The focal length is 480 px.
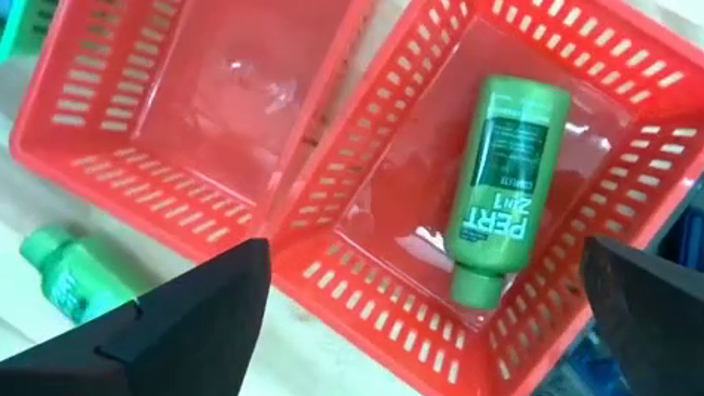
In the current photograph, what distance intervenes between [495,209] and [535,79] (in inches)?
2.56

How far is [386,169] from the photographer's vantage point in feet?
0.75

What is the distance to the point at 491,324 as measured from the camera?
222mm

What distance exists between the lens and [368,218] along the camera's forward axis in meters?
0.23

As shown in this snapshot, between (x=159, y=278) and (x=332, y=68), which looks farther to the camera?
(x=159, y=278)

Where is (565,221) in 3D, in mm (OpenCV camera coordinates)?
(96, 11, 210)

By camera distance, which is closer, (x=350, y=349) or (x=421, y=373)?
(x=421, y=373)

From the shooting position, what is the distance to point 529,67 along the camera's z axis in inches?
8.27

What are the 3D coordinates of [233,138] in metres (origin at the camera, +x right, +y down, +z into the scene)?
(-0.059, -0.030, 0.247)

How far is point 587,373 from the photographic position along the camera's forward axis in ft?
0.67

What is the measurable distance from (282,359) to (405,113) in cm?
13.9

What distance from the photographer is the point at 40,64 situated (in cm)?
20.3

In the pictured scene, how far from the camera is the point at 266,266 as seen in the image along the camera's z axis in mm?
107

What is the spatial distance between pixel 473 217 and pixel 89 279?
7.36 inches

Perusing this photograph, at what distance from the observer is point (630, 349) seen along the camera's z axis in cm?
8.7

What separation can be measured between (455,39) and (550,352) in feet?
0.45

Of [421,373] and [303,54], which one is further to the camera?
[303,54]

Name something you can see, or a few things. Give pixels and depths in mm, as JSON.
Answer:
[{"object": "red basket", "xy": [691, 94], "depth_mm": 162}, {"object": "green bottle", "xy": [503, 192], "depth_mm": 192}]
